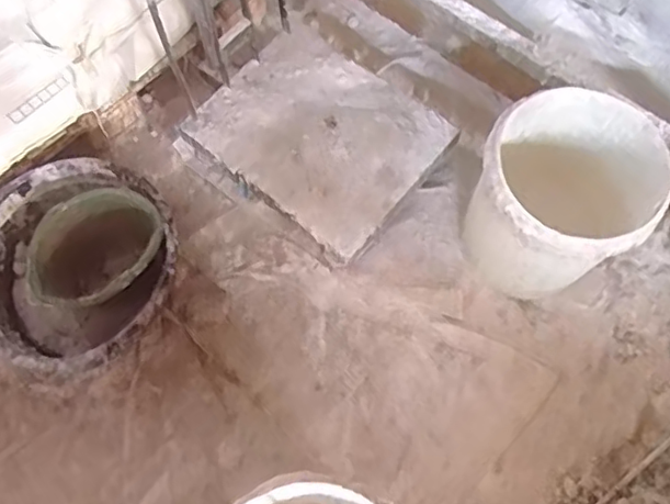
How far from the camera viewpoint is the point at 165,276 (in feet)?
4.28

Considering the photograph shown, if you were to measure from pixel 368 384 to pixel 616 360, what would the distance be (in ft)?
1.71

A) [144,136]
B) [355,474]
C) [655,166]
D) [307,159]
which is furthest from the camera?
[144,136]

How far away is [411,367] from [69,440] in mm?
703

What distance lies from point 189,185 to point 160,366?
0.43m

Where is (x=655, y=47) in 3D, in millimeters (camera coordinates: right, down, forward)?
(839, -538, 1763)

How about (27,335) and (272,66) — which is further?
(272,66)

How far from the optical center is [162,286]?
131.4 centimetres

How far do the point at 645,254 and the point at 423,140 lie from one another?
0.56 m

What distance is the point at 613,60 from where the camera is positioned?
1567 mm

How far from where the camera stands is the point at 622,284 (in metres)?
1.50

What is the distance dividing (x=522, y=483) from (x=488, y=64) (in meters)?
0.96

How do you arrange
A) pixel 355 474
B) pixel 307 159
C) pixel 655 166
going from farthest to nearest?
pixel 307 159 > pixel 355 474 > pixel 655 166

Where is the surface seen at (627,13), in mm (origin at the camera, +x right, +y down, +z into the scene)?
(785, -642, 1796)

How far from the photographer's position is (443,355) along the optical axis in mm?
1415

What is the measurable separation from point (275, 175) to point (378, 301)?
13.96 inches

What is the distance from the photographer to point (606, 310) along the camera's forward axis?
4.846 feet

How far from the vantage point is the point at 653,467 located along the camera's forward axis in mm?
1324

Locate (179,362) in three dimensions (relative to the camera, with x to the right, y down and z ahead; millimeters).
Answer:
(-325, 229, 1385)

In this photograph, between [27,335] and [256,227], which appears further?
[256,227]

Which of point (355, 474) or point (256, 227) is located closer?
point (355, 474)

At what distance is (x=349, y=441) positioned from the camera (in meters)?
1.32

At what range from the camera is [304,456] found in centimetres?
131.5
